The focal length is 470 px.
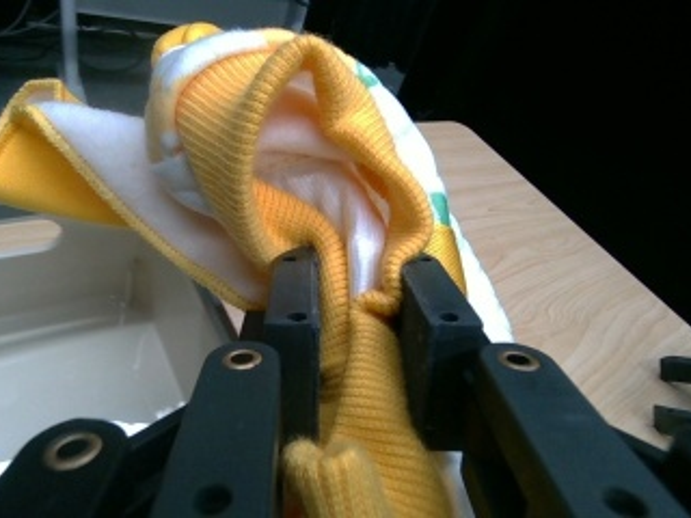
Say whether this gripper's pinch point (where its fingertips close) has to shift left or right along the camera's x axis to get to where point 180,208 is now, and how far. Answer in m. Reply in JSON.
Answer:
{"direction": "left", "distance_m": 0.042}

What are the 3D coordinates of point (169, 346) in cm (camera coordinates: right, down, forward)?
(-10.9, 5.4, 28.1)

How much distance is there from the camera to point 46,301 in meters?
0.267

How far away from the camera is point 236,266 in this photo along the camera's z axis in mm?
118

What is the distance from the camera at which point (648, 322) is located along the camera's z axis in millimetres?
506

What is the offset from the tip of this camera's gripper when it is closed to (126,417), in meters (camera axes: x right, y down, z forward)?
(-0.122, 0.081, 0.137)

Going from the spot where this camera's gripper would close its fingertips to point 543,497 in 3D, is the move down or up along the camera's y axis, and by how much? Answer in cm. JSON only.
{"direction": "down", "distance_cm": 1.9}

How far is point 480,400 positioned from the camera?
7.3 centimetres

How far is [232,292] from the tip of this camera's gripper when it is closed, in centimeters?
3.0

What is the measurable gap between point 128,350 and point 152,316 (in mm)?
26

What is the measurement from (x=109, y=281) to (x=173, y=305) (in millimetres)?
54

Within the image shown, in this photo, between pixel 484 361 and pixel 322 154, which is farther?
pixel 322 154

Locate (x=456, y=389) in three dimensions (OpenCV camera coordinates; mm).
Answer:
(18, 22, 80)

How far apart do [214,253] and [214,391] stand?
0.199 ft

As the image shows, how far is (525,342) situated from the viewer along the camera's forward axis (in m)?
0.415

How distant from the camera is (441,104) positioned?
1.427 metres

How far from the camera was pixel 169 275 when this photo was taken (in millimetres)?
257

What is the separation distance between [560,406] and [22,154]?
12.7 cm

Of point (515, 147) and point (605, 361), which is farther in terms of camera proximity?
point (515, 147)

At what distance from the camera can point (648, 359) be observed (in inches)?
18.17

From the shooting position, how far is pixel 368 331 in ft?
0.304

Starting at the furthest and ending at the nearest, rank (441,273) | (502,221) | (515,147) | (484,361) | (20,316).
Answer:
(515,147) → (502,221) → (20,316) → (441,273) → (484,361)

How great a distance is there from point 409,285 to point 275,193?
39 millimetres

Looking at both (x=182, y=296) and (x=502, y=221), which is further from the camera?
(x=502, y=221)

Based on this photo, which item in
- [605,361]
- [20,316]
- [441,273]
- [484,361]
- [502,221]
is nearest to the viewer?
[484,361]

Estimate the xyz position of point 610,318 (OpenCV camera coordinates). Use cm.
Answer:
(26.1, 5.9, 48.5)

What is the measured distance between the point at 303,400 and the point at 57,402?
0.229 m
